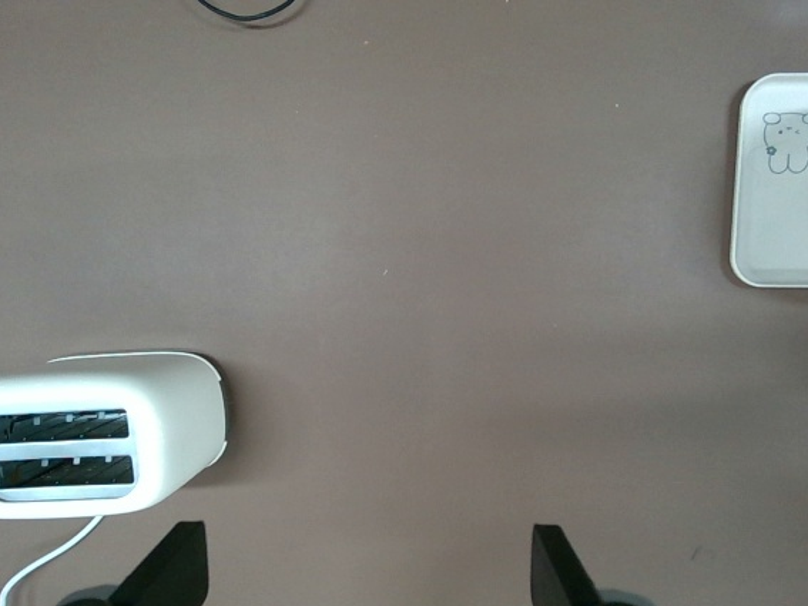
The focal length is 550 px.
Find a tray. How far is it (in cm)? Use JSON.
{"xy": [793, 221], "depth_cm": 58.7}
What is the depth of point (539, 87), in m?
0.586
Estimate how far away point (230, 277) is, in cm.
61.6
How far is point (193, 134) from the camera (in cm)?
60.1
